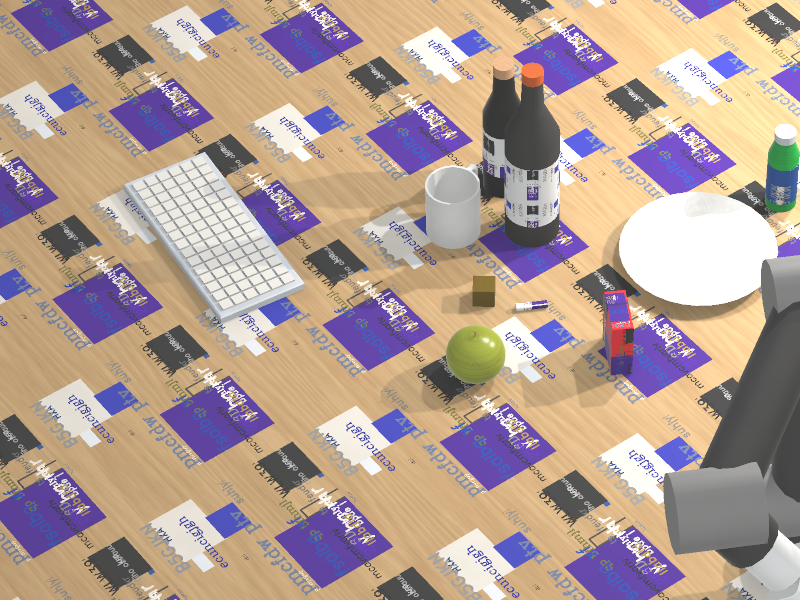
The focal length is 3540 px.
line length the bottle at [782, 170] to the keyboard at [213, 237] ... 79cm
the bottle at [782, 170] observed depth ... 490cm
the keyboard at [213, 237] depth estimate ... 493cm
the mug at [453, 206] camera depth ... 486cm
camera range to the cube at [483, 291] ... 483cm
pixel [770, 342] distance from viewpoint ... 413cm
the cube at [483, 291] distance from the mug at [453, 206] ... 13cm
